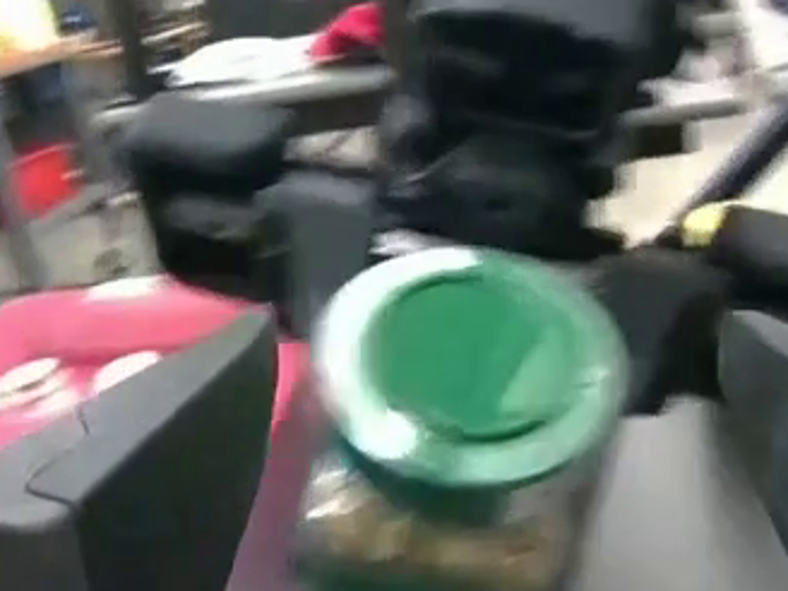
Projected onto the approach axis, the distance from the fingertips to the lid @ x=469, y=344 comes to 0.8 cm.
